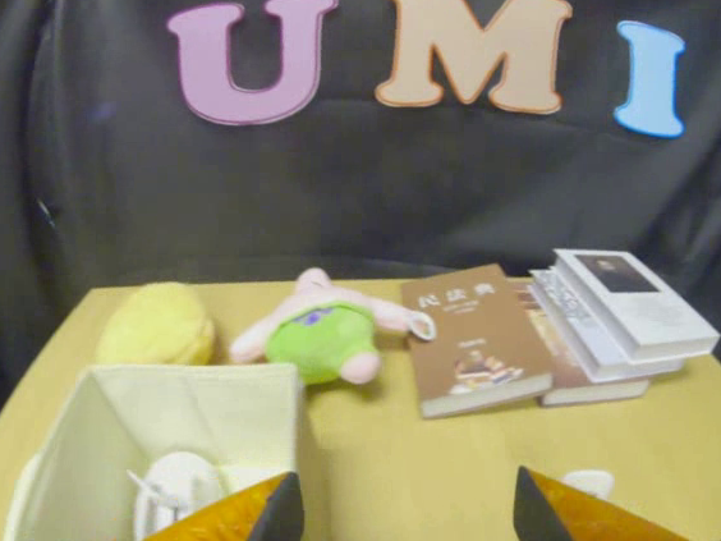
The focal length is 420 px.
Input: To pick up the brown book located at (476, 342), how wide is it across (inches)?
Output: 7
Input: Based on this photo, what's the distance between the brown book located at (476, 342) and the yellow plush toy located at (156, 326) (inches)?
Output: 16
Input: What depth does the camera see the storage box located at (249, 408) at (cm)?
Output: 33
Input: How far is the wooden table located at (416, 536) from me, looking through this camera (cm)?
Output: 36
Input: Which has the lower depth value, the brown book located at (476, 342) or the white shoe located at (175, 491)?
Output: white shoe
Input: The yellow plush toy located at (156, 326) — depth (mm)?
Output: 470
